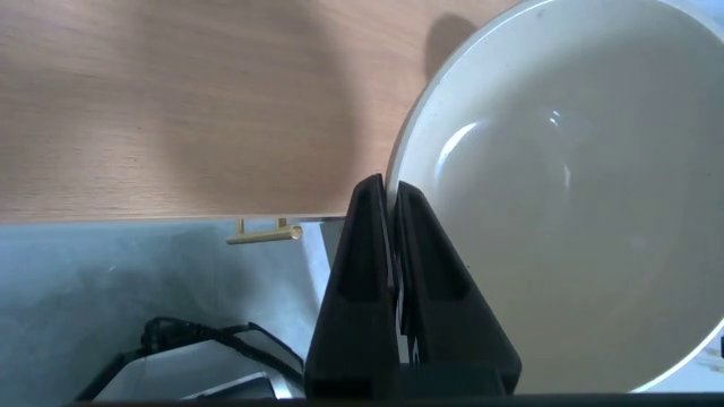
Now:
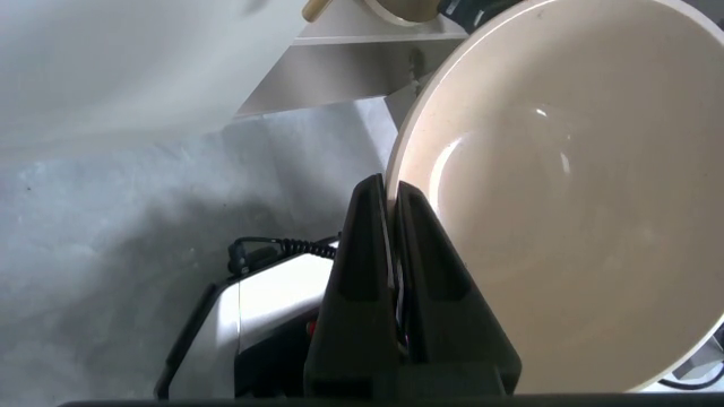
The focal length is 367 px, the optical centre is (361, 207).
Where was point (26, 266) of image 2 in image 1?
out of view
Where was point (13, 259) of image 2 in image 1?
out of view
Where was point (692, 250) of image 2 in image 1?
out of view
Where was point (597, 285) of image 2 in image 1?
out of view
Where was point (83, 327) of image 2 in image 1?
out of view
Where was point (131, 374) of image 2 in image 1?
out of view
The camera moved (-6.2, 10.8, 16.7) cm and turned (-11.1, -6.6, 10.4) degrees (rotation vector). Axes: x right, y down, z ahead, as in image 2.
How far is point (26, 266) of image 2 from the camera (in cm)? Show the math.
Same point in image 1: out of view, so can't triangulate
Depth ≈ 57.6 cm
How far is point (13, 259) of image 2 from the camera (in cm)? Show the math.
Same point in image 1: out of view, so can't triangulate
Depth ≈ 56.7 cm
